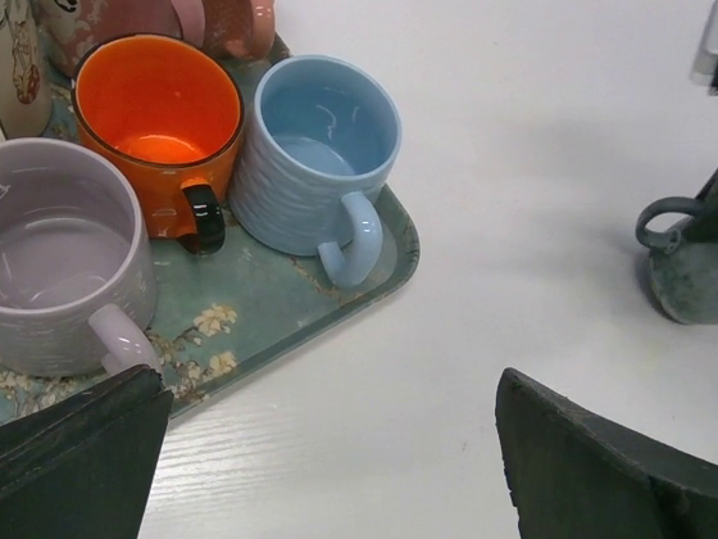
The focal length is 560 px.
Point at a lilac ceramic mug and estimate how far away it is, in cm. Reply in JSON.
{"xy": [33, 244], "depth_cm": 32.3}
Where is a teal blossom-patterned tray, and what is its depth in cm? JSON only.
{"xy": [249, 300], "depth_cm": 35.7}
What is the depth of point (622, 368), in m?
0.433
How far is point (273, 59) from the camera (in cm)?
43.4
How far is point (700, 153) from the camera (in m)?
0.566
